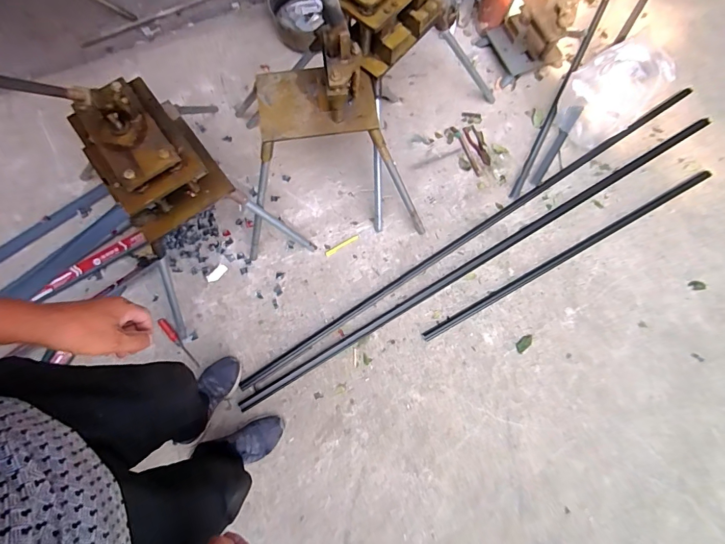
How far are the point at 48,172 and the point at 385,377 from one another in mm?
1312

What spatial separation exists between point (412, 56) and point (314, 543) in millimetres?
1668

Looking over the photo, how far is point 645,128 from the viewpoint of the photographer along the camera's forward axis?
57.58 inches

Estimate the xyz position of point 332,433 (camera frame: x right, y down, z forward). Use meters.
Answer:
(-0.092, 0.488, 1.219)

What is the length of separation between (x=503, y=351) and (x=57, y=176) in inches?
62.30

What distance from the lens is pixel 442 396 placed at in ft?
4.09

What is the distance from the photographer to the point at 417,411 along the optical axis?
48.72 inches

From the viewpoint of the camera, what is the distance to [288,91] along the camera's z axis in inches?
42.41

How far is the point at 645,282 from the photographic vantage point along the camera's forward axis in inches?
52.11

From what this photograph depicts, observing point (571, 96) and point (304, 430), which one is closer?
point (304, 430)

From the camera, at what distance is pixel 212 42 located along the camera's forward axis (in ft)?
4.99

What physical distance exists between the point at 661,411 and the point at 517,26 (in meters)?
1.39

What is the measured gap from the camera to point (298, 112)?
1047 mm

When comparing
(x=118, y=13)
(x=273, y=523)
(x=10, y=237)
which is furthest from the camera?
(x=118, y=13)

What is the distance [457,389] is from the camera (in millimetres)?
1254

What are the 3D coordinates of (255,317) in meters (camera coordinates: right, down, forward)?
(-0.345, 0.146, 1.298)

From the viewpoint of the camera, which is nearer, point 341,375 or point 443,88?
point 341,375

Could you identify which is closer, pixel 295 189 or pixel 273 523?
pixel 273 523

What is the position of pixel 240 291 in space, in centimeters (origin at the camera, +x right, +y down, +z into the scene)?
(-39.7, 6.4, 130.6)

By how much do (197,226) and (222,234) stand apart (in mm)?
85

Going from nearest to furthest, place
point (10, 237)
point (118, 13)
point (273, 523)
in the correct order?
point (273, 523) < point (10, 237) < point (118, 13)

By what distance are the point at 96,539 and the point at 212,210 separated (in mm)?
1118

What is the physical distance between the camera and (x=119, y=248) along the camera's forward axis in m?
1.30
